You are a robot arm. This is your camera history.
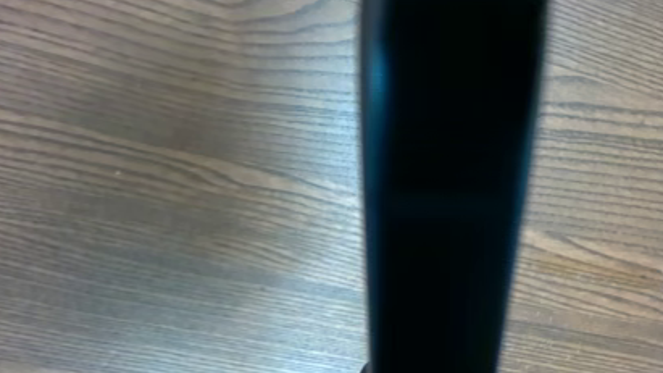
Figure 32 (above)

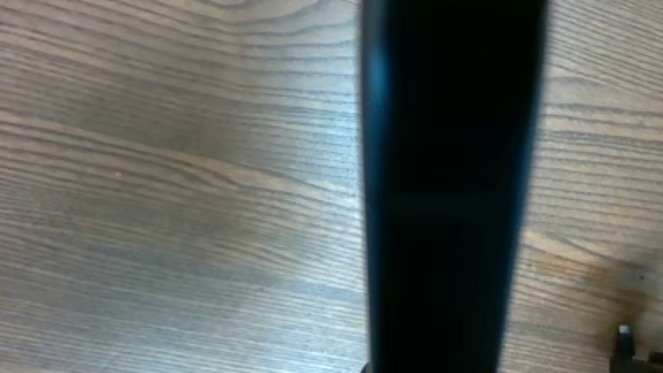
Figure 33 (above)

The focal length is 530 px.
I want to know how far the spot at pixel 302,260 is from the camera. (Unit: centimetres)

37.3 cm

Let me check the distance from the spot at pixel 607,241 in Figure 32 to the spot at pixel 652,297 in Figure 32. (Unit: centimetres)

6.8 cm

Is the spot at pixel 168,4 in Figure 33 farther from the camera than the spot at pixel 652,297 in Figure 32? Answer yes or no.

No

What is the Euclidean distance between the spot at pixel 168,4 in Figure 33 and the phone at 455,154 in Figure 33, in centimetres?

34.1 cm

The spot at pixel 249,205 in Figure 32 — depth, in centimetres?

36.5 cm

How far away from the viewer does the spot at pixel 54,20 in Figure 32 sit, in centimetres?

34.1 cm

